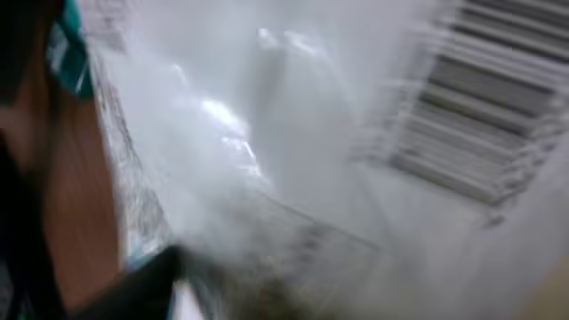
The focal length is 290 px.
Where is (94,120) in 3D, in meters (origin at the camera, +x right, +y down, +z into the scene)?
(-0.156, -0.032, 0.238)

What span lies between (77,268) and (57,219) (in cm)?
6.5

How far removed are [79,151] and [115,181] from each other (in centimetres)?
7.3

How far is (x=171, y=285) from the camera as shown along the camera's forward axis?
8.2cm

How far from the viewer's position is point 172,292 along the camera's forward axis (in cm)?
8.3

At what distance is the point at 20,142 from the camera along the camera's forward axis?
370 mm

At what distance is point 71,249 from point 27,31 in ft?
0.877

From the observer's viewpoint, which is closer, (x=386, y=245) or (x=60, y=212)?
(x=386, y=245)

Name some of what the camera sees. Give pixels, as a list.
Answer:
- barcode [484,116]

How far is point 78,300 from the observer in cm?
24.7

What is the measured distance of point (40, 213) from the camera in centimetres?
31.3

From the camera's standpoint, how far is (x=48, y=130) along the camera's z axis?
30.6 cm

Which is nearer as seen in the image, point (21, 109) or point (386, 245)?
point (386, 245)

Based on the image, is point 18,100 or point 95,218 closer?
point 95,218

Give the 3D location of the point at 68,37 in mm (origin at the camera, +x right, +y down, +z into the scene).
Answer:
(-136, -78, 183)

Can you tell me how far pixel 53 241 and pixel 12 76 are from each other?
234 millimetres

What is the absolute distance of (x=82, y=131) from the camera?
0.832ft

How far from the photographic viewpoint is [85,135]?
248 mm
